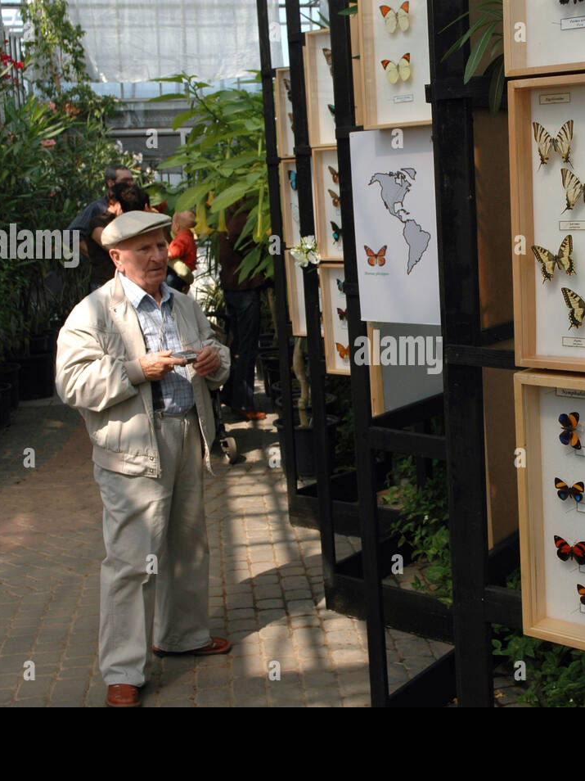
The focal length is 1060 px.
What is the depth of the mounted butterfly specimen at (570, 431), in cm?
256.1
